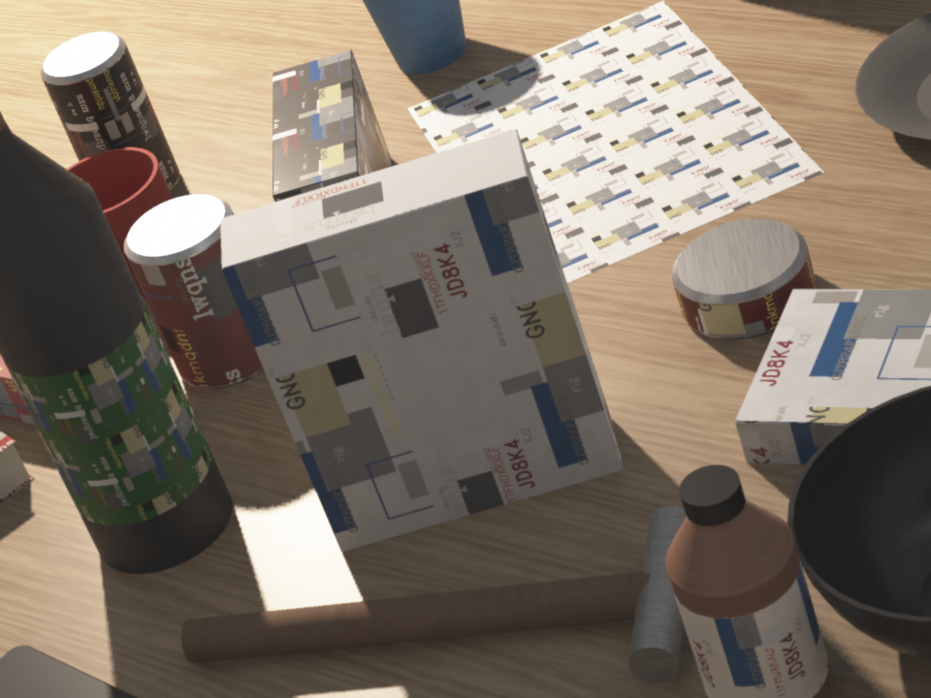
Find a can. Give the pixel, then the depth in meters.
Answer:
(192, 291), 1.618 meters

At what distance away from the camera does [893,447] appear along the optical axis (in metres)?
1.352

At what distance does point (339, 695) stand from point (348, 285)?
22.6 cm

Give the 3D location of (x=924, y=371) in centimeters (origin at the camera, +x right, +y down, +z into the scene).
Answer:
(25.8, 1.3, 142.5)

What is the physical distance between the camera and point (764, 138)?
172.0 cm

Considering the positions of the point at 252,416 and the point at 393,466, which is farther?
the point at 252,416

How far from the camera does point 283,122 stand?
68.26 inches

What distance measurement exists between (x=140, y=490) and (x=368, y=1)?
53.9 cm

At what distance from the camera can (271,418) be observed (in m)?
1.626

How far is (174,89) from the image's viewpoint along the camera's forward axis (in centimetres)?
202.5

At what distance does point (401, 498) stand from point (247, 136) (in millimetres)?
532

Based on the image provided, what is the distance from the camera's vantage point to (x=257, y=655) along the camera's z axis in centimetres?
143.6

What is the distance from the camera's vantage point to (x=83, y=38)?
6.106ft

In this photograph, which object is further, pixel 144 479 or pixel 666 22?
pixel 666 22

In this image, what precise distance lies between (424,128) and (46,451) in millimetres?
387

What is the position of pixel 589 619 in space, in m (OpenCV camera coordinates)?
(0.067, 0.147, 1.373)

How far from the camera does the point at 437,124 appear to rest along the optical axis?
73.26 inches

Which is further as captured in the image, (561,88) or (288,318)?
(561,88)
